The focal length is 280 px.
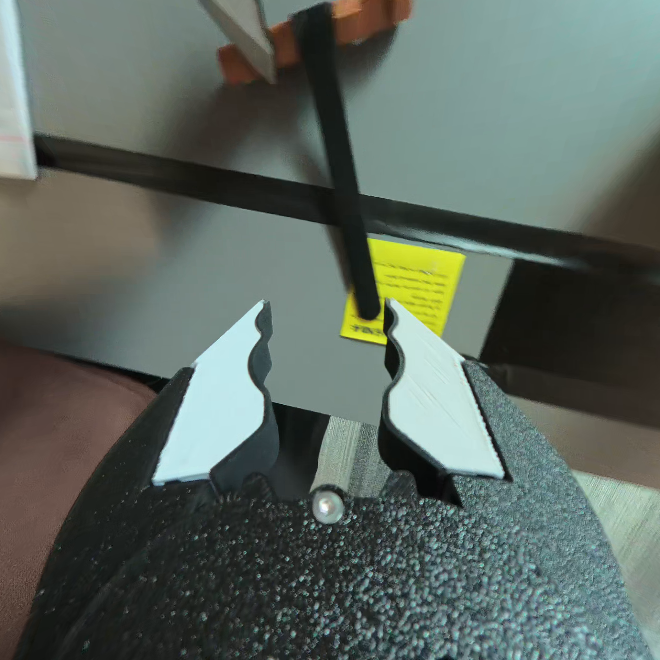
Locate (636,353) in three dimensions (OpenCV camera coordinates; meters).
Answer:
(0.225, 0.017, 0.203)

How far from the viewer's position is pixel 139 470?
0.06m

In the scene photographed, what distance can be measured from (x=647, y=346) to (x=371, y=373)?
0.20 m

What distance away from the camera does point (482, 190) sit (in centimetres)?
19.0

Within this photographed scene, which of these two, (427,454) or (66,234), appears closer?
(427,454)

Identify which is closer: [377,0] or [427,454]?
[427,454]

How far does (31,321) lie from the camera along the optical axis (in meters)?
0.26

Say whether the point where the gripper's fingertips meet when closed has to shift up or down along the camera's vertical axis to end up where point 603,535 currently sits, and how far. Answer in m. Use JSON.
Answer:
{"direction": "down", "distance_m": 0.053}

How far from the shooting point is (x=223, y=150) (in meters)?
0.20

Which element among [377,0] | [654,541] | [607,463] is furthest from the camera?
[654,541]

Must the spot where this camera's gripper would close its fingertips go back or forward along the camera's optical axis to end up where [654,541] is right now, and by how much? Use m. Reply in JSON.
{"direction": "forward", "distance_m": 0.878}

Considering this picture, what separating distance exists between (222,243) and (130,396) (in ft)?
0.51

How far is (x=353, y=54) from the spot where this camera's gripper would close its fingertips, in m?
0.17

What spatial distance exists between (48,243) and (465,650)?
1.127ft

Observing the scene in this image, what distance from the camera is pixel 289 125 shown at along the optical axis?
0.19m

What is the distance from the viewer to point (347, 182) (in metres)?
0.19

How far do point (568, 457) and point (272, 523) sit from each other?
28.2 cm

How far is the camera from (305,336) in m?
0.23

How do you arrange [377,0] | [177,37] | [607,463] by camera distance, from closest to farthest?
[377,0] → [177,37] → [607,463]

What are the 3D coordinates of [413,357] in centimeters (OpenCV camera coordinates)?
(2.9, 0.9, 9.5)

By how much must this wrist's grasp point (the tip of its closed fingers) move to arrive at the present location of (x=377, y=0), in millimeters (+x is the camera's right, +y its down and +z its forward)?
(27, -174, 6)

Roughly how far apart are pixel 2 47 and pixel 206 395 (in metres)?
0.32

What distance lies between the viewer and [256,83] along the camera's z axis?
0.19m

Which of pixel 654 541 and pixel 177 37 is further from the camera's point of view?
pixel 654 541

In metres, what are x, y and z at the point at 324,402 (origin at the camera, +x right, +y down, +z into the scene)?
(-0.005, 0.063, 0.242)

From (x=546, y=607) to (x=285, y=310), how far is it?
20.6cm

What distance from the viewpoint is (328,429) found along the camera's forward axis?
1065 millimetres
